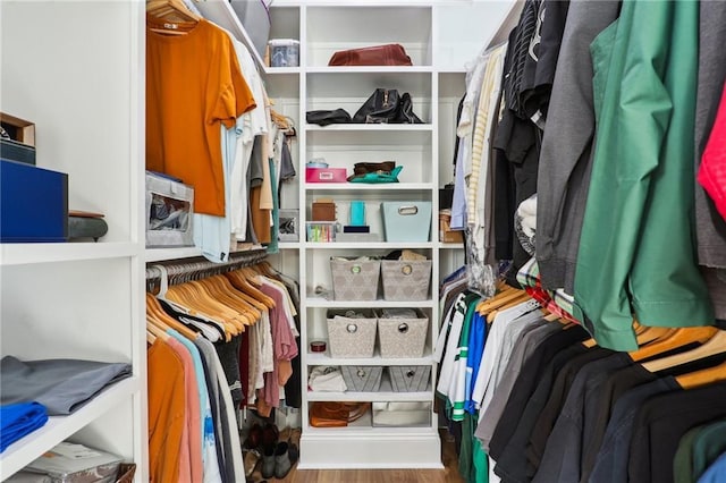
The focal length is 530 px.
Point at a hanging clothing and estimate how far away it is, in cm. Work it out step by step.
Pixel: (192, 107)
Edges: (192, 25), (196, 211)
Size in pixels = √((196 - 192)² + (211 - 25)²) = 186 px
Real size ≈ 67.6 cm
Distance = focal length × real size / size in pixels = 530 × 67.6 / 186 = 192.6 cm
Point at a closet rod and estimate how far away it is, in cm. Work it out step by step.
Pixel: (205, 267)
Edges: (146, 277), (267, 254)
Size in pixels = √((267 - 146)² + (277 - 254)²) = 123 px
Real size ≈ 50.8 cm
Distance = focal length × real size / size in pixels = 530 × 50.8 / 123 = 218.9 cm
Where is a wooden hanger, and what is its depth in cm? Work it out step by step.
Pixel: (674, 341)
Edges: (631, 356), (715, 328)
Size in pixels = √((715 - 631)² + (356 - 328)²) = 89 px
Real size ≈ 23.3 cm
Distance = focal length × real size / size in pixels = 530 × 23.3 / 89 = 138.8 cm
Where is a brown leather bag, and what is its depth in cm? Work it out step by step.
Pixel: (372, 56)
Edges: (330, 58), (410, 57)
Size in pixels = √((410 - 330)² + (58 - 57)²) = 80 px
Real size ≈ 45.0 cm
Distance = focal length × real size / size in pixels = 530 × 45.0 / 80 = 298.1 cm
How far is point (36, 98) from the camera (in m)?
1.453
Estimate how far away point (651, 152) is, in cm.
98.6
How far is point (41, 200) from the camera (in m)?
1.176
